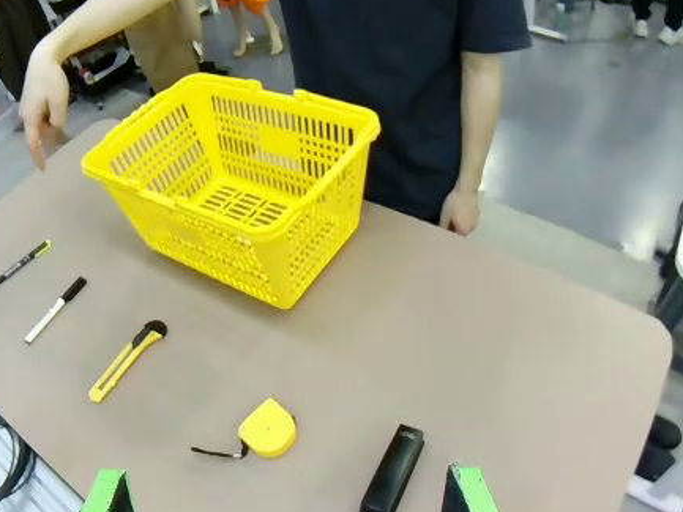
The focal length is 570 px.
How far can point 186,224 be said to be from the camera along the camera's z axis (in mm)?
698

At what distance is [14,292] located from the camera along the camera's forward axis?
839 mm

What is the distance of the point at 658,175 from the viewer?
231.0 cm

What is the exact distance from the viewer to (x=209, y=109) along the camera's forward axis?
2.878 ft

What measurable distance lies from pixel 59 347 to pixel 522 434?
64.1 cm

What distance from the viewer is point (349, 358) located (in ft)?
2.314

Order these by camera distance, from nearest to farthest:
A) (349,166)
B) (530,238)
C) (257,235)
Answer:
(257,235) < (349,166) < (530,238)

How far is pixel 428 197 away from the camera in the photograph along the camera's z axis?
41.05 inches

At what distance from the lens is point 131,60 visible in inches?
124.11

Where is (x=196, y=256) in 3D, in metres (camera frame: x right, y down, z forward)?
(-0.200, -0.001, 0.773)

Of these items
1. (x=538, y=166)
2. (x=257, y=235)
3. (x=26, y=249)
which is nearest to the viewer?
(x=257, y=235)

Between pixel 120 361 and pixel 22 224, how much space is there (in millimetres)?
442

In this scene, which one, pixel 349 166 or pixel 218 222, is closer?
pixel 218 222

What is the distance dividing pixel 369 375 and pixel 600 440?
29.1 cm

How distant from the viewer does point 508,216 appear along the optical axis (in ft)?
7.165

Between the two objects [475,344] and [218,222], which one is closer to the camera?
[218,222]

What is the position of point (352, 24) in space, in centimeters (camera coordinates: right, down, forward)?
(2.3, -36.1, 84.2)

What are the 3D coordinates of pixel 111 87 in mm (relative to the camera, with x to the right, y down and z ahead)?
(-1352, -1036, 3135)

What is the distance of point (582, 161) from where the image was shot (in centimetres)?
239.1

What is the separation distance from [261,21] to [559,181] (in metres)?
2.192

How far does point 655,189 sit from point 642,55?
1344mm

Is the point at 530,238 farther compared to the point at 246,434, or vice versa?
the point at 530,238

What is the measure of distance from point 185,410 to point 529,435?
416mm
